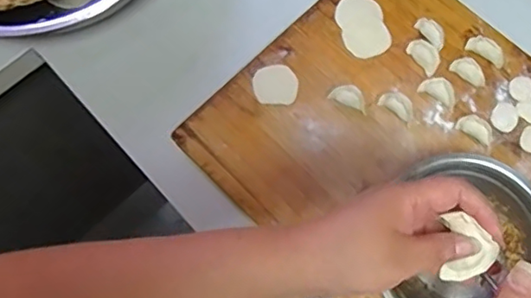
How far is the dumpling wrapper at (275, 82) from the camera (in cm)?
64.7
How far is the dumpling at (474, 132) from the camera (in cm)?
62.2
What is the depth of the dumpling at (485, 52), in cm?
66.0
